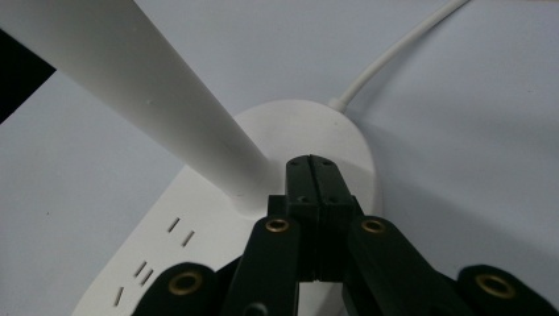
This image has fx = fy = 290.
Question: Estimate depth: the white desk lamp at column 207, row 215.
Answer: 13.0 cm

